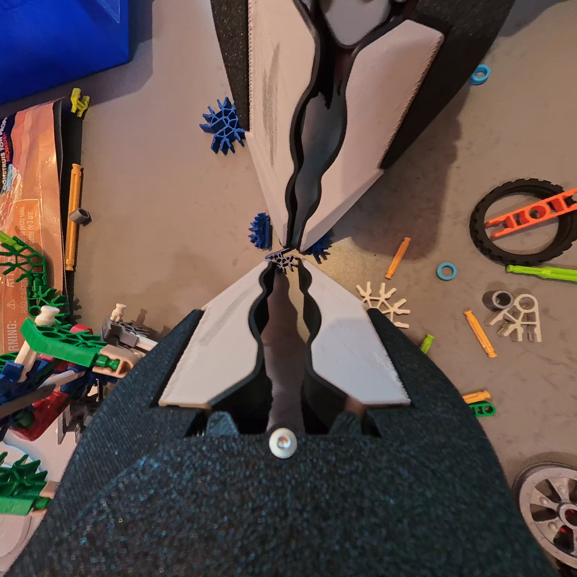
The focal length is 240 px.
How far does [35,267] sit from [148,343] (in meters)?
0.12

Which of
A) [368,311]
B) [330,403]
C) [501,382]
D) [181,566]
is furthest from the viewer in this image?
[501,382]

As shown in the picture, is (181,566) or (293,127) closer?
(181,566)

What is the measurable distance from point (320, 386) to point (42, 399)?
0.451ft

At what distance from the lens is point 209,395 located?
0.07 m

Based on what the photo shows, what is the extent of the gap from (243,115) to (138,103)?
15.5cm

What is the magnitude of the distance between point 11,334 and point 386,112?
0.28 metres

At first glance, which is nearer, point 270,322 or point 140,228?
point 270,322

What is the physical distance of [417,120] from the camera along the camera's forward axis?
88 millimetres

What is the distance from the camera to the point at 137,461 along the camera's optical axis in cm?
5.2

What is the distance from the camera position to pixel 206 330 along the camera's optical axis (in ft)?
0.28

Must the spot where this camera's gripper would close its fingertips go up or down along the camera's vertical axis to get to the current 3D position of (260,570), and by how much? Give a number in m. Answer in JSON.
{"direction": "down", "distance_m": 0.058}

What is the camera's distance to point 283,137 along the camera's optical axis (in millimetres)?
104

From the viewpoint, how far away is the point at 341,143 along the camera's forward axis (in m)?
0.10

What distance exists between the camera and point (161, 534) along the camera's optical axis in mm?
40

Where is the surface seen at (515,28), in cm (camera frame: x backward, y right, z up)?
(-13.6, 12.8, 14.6)

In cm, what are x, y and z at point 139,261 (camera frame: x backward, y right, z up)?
(-18.1, -11.1, 2.0)

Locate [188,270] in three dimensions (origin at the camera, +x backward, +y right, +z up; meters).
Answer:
(-0.172, -0.071, 0.012)

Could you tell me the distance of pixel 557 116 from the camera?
0.422 ft

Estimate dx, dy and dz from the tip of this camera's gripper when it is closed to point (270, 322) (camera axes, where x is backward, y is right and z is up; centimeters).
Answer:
(-0.4, -1.1, -3.8)

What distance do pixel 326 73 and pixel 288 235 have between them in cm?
7.7

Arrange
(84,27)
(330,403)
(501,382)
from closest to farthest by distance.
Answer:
(330,403) < (501,382) < (84,27)

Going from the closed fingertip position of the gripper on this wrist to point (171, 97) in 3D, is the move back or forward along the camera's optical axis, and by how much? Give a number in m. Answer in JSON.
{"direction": "forward", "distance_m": 0.034}

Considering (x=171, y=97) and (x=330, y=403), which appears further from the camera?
(x=171, y=97)

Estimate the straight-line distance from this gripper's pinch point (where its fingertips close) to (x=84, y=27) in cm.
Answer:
21.9

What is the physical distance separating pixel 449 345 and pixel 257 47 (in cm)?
16.0

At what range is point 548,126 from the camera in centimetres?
12.9
